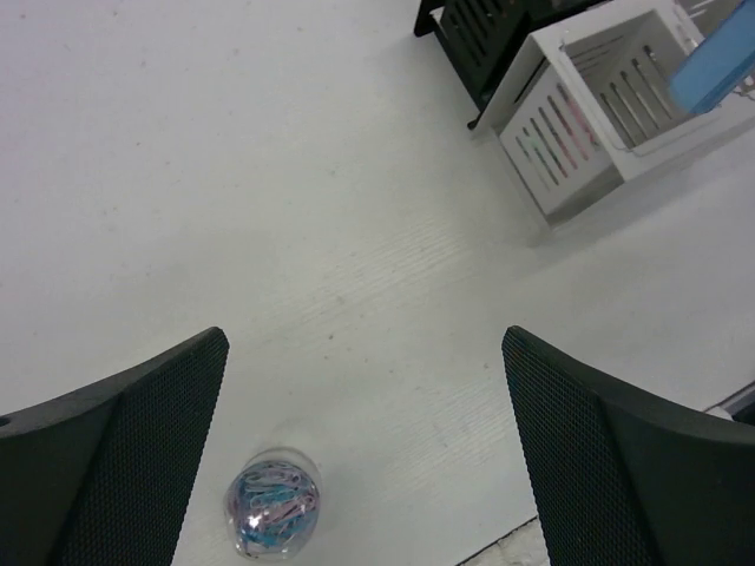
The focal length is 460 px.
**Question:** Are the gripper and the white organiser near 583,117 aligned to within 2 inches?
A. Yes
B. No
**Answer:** B. No

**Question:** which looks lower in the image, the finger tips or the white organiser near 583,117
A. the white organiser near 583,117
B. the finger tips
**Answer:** B. the finger tips

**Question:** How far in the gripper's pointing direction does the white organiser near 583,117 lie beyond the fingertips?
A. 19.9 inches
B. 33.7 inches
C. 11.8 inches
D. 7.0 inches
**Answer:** D. 7.0 inches

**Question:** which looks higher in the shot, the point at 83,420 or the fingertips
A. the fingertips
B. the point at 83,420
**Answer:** A. the fingertips

